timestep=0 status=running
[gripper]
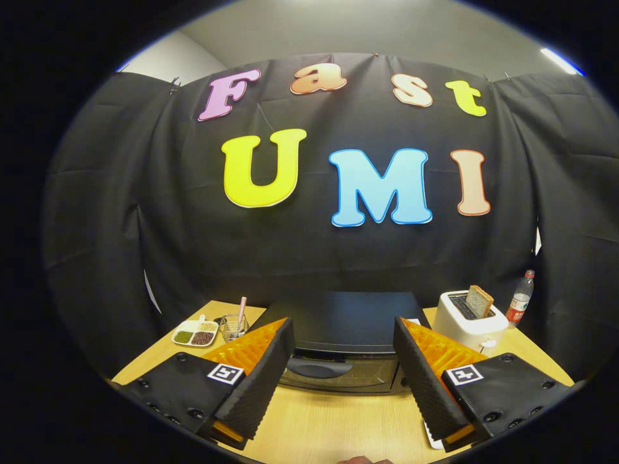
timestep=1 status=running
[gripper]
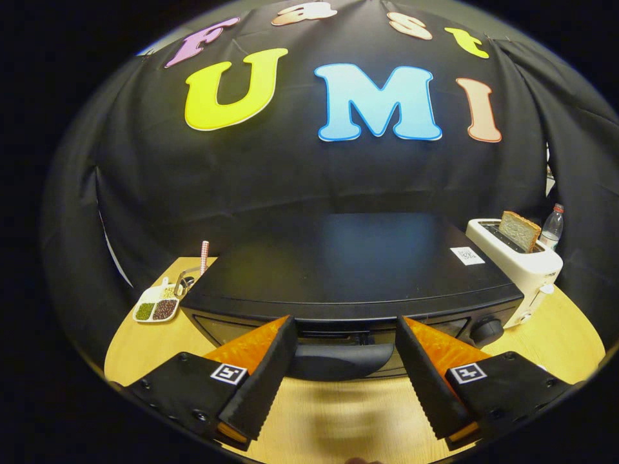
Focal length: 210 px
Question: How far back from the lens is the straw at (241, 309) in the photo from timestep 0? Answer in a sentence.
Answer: It's about 0.539 metres away.

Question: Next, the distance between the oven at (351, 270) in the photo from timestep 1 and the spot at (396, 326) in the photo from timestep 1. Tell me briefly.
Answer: Around 0.076 metres, point to point.

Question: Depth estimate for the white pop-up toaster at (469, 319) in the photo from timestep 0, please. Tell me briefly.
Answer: Looks like 0.313 metres.

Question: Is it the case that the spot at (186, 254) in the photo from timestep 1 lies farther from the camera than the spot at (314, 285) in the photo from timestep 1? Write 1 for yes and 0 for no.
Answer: 1

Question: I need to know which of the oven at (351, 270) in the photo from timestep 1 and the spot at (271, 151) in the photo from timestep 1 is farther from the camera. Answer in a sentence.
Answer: My answer is the spot at (271, 151) in the photo from timestep 1.

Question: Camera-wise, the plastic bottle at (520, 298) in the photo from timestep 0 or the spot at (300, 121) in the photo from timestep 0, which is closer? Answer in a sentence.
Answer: I'd say the plastic bottle at (520, 298) in the photo from timestep 0.

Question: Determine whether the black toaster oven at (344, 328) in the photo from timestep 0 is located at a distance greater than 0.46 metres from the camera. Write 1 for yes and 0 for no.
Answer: 0

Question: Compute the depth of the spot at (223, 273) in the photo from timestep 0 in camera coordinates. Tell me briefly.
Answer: Somewhere near 0.768 metres.

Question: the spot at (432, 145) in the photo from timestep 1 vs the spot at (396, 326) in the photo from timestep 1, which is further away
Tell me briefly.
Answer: the spot at (432, 145) in the photo from timestep 1

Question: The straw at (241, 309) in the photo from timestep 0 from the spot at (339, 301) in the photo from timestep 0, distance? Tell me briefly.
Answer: Approximately 0.289 metres.

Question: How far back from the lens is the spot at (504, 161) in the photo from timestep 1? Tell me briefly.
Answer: Roughly 0.488 metres.

